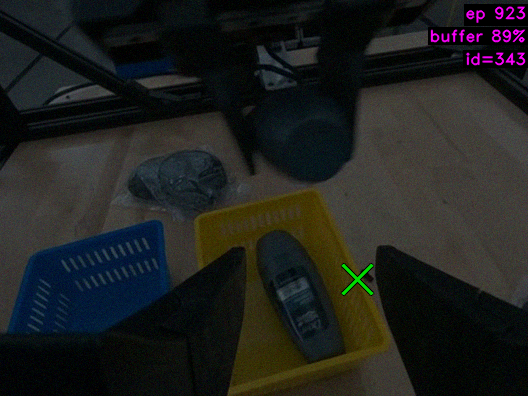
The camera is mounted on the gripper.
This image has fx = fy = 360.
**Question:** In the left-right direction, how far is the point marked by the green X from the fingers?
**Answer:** Right 4.6 cm.

